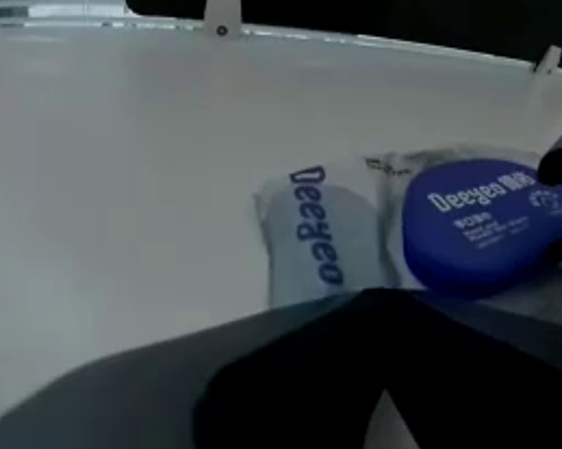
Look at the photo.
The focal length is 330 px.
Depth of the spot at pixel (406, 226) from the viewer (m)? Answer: Approximately 0.130 meters
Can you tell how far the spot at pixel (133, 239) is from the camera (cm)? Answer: Approximately 16.2 centimeters
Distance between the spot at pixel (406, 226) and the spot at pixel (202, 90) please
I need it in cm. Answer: Approximately 20.1 centimeters
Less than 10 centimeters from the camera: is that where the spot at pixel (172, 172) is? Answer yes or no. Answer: No
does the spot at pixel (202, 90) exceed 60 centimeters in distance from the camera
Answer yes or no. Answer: No
